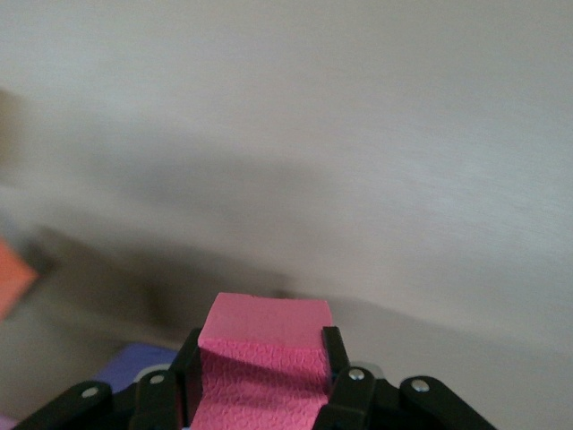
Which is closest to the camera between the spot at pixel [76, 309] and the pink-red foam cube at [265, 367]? the pink-red foam cube at [265, 367]
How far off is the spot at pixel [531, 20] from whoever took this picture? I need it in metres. 0.204 m
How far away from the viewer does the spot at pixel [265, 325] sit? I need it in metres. 0.154 m
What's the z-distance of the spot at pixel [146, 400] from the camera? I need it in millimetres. 100 mm
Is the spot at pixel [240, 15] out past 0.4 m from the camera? no
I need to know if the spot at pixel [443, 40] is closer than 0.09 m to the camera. no
